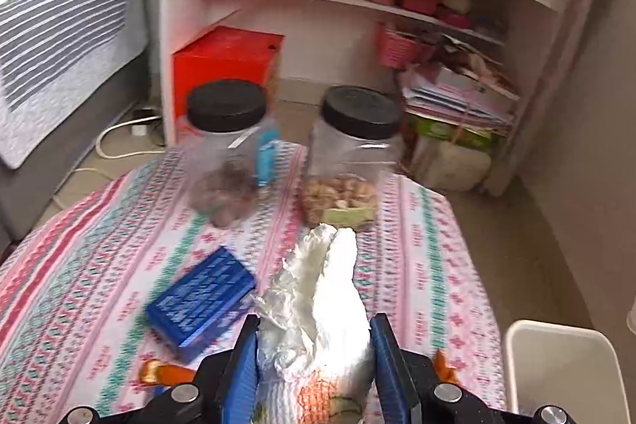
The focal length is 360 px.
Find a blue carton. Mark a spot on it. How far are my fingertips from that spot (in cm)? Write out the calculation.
Where the fingertips would meet: pixel (316, 330), depth ≈ 13.1 cm
Blue carton: pixel (206, 300), depth ≈ 32.3 cm
Ahead = object depth - fingertip depth = 32.3 - 13.1 = 19.2 cm
Right of the fingertips ≈ -10.4 cm
Down from the fingertips ≈ 2.5 cm
Distance = sqrt(ahead^2 + right^2 + down^2) = sqrt(19.2^2 + (-10.4)^2 + 2.5^2) = 22.0 cm
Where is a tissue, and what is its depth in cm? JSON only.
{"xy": [316, 352], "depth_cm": 10.0}
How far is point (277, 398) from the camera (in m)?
0.096
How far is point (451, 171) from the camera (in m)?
0.960
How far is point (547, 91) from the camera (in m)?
0.745
